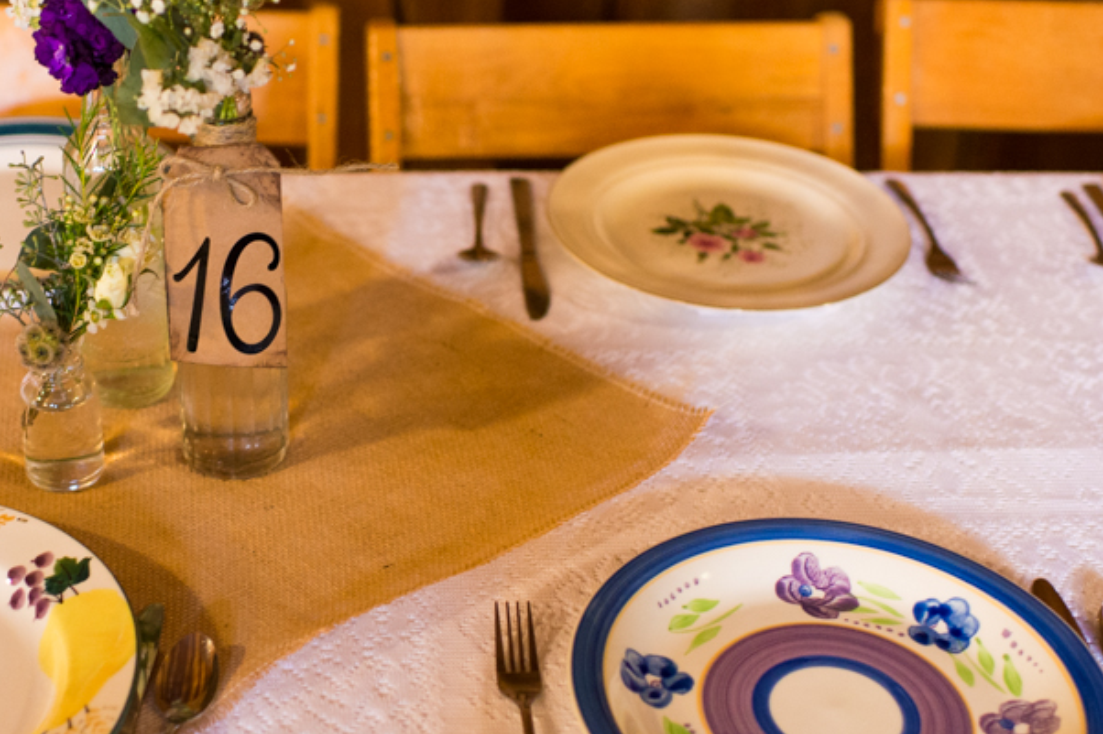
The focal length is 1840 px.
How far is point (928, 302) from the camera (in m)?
1.300
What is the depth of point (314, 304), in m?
1.305
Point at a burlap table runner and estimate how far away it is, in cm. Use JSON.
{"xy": [343, 491], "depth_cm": 111.1}
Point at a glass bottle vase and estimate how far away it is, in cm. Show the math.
Location: (233, 392)
Endpoints: (229, 125), (233, 476)
Size in the image = √((233 − 229)² + (476 − 125)²) = 351 px
Real size ≈ 21.0 cm
Depth = focal length × real size ÷ size in the image = 1840 × 21.0 ÷ 351 = 110.1 cm
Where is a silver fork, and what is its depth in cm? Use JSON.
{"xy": [523, 694], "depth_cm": 96.1}
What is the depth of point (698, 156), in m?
1.467
